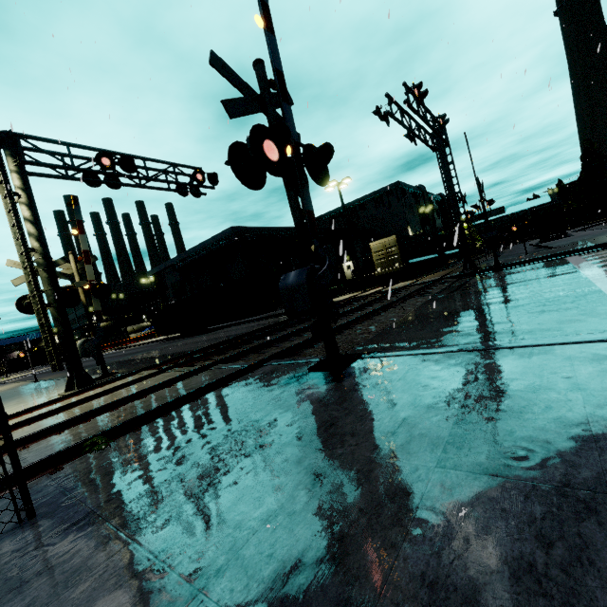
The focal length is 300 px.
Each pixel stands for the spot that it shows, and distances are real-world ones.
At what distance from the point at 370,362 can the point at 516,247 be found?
179 feet

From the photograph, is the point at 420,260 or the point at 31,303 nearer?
the point at 31,303

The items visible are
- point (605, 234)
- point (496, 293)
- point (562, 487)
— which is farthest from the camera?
point (605, 234)

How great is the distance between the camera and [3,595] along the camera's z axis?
184 cm

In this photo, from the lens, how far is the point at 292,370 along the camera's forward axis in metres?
5.51

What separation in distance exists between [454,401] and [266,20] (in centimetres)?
670

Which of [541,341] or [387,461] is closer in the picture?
[387,461]

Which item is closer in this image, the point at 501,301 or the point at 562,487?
the point at 562,487

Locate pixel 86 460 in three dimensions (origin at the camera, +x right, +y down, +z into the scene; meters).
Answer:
(-2.65, 1.92, 3.71)

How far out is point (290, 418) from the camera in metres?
3.37

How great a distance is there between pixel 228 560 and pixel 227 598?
0.23 m

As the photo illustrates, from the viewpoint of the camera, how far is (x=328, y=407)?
3.41 meters

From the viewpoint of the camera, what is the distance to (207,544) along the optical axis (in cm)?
182

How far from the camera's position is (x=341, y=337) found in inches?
324

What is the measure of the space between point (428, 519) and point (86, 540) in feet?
7.68

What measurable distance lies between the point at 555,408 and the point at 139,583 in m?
2.96

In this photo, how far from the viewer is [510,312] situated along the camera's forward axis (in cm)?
673

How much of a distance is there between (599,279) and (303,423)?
910 cm

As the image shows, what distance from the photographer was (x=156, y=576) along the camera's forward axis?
1.69m

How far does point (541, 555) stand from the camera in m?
1.28

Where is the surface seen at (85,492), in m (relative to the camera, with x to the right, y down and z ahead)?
(-2.07, 1.80, 2.88)

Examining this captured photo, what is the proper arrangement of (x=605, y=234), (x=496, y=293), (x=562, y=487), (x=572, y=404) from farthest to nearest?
(x=605, y=234) → (x=496, y=293) → (x=572, y=404) → (x=562, y=487)

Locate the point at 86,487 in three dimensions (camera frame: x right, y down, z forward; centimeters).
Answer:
(-214, 181, 299)
